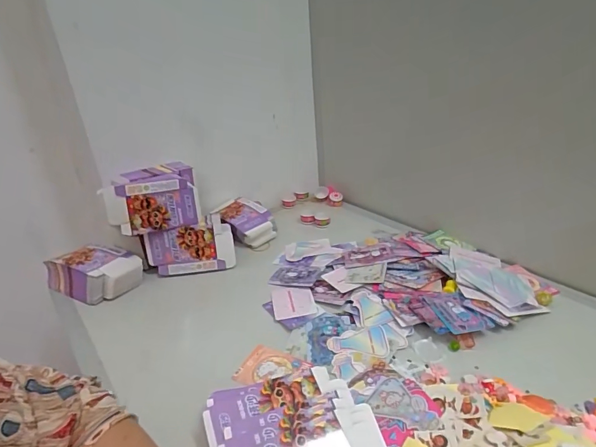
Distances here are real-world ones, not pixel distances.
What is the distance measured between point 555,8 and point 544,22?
0.059 feet

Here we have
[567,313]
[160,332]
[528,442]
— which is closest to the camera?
[528,442]

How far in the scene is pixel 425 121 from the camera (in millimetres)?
597

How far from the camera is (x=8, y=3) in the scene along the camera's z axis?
2.309 ft

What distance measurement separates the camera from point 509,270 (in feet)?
2.165

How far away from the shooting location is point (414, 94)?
1.770 feet

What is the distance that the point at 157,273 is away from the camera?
0.732m

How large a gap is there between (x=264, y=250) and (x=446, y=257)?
351 millimetres

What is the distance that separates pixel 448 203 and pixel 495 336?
28.6 centimetres

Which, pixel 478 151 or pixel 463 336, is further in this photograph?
pixel 478 151

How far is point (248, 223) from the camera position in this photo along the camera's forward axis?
31.19 inches

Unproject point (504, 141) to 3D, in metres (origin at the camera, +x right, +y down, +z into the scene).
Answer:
(0.319, -0.127, 0.594)

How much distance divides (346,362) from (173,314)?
1.165 feet

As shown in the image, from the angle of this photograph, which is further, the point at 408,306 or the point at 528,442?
the point at 408,306

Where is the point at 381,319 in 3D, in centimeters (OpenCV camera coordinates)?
(12.1, 13.7, 56.0)

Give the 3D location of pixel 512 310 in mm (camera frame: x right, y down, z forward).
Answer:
(303, 122, 540)

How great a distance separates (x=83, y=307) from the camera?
703mm

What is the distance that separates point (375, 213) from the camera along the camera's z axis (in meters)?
0.905

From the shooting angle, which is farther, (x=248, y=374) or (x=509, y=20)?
(x=248, y=374)

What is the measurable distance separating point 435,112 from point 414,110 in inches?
1.23

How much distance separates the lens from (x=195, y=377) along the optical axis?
0.697 metres

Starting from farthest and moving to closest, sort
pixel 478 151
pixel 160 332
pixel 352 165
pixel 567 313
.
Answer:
1. pixel 352 165
2. pixel 160 332
3. pixel 478 151
4. pixel 567 313

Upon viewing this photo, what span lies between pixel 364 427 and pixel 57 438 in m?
0.263
